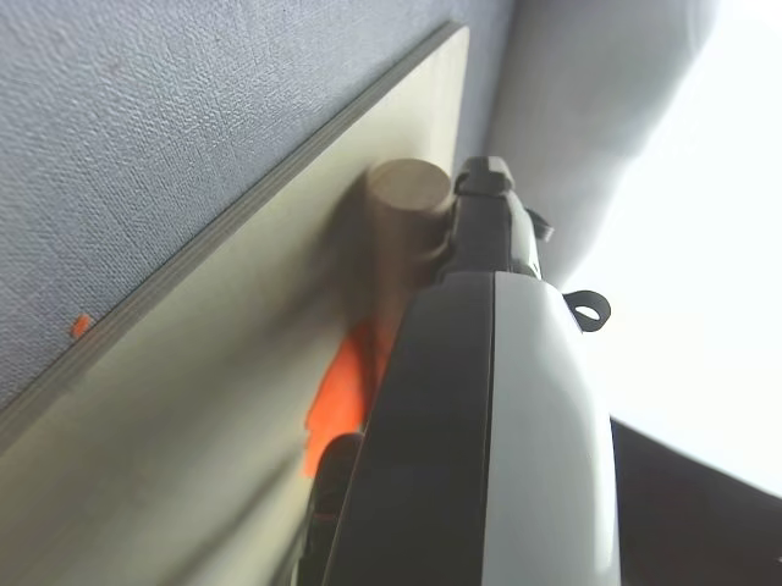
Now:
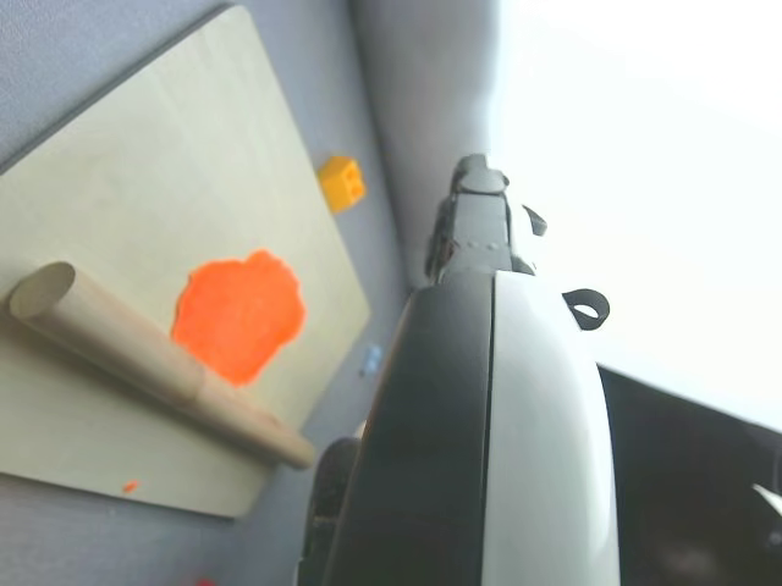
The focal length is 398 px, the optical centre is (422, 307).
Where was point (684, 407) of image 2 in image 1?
[702, 472]
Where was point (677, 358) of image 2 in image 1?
[712, 428]
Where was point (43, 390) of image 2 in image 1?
[184, 522]
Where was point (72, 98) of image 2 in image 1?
[320, 122]
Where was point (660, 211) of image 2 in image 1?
[756, 298]
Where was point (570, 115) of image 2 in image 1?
[706, 197]
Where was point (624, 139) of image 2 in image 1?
[752, 229]
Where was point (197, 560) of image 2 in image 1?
out of view
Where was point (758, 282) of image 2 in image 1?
out of view
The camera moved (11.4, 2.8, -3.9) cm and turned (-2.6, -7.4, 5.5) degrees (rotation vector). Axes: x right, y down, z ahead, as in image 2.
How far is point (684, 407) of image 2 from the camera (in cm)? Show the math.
Match in image 1: (702, 472)
Lens distortion: too large to triangulate
Estimated depth: about 51.9 cm
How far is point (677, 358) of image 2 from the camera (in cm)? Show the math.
Match in image 1: (712, 428)
Lens distortion: too large to triangulate
Estimated depth: about 45.2 cm
